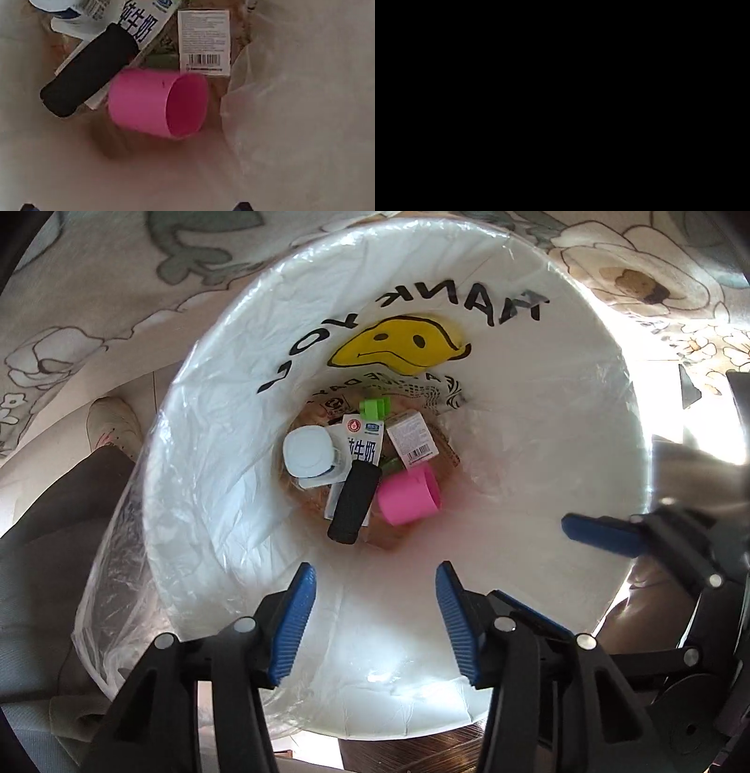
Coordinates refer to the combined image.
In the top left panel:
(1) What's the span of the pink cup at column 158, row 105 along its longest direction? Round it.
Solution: About 8 cm, I think.
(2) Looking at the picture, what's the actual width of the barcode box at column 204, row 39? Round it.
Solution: That'd be about 4 cm.
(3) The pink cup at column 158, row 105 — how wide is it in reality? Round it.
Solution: Just about 5 cm.
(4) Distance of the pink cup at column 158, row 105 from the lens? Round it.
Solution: Close to 27 cm.
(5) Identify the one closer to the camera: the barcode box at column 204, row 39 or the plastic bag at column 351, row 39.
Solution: The plastic bag is in front.
